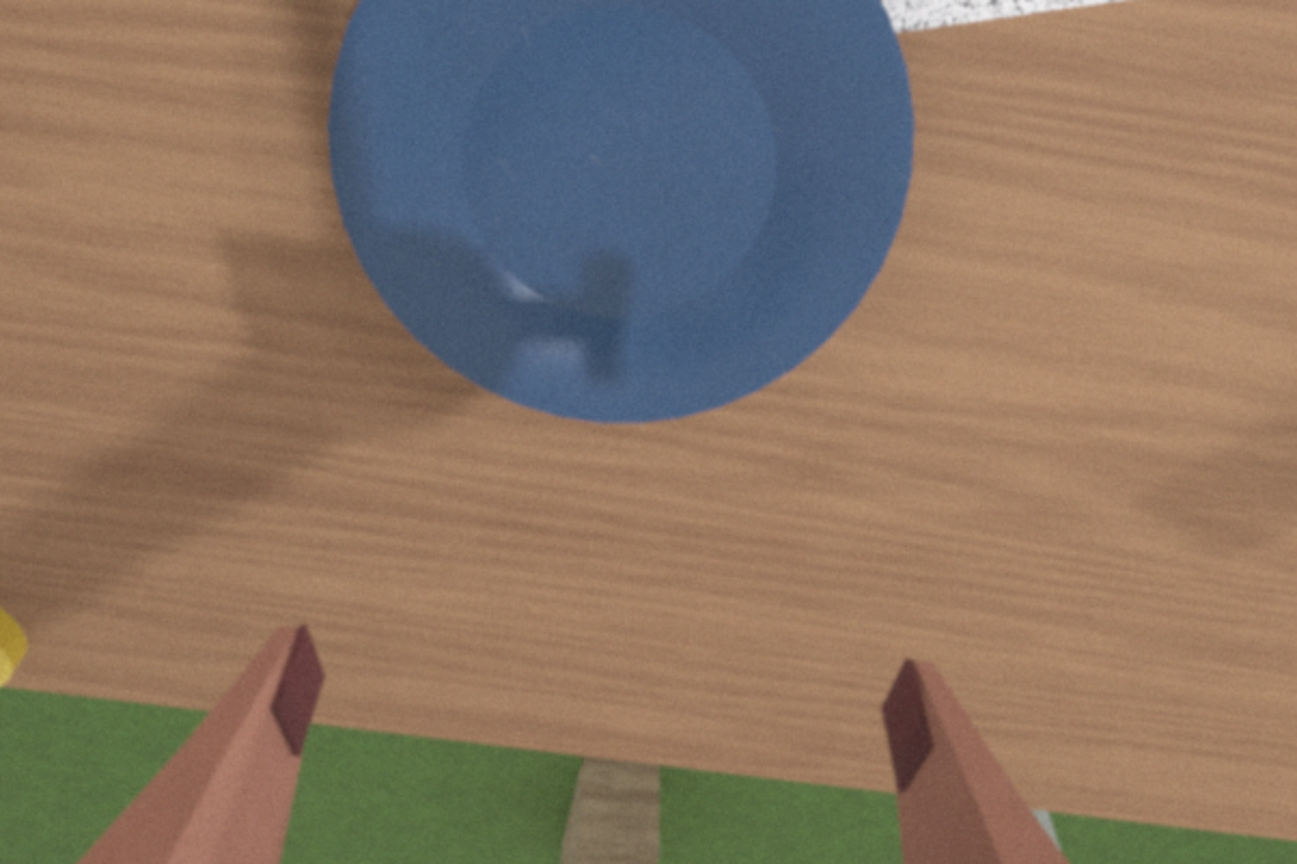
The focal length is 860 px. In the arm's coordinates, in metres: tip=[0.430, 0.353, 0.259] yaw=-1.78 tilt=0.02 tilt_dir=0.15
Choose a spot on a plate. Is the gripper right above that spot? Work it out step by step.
Plate: at (621, 186)
Where the gripper would land: (634, 166)
Error right in the picture ≈ -0.005 m
Error up in the picture ≈ -0.007 m
Picture right, in the arm's axes = (cos(yaw), sin(yaw)) = (cos(-1.78), sin(-1.78)) = (-0.208, -0.978)
Picture up, in the arm's axes = (-sin(yaw), cos(yaw)) = (0.978, -0.208)
Move = error right × picture right + error up × picture up = -0.005 × (-0.208, -0.978) + (-0.007) × (0.978, -0.208) = (-0.006, 0.006) m
Goal = tip + move = (0.430, 0.353) + (-0.006, 0.006) = (0.424, 0.359) m
Distance to move = √((-0.006)² + 0.006²) = 0.008 m
Lined up (within 0.02 m)? 0.008 < 0.02, so yes
